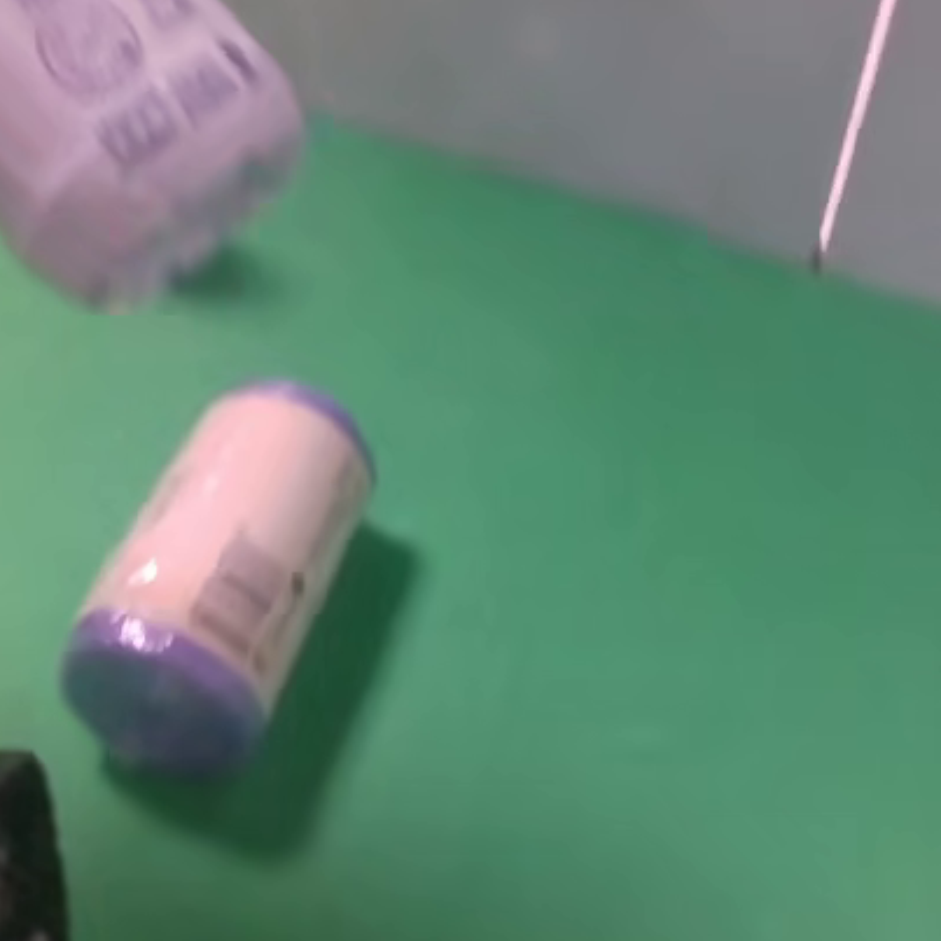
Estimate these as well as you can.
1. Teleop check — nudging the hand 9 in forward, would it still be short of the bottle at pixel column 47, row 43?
No
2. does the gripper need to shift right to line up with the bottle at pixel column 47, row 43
No
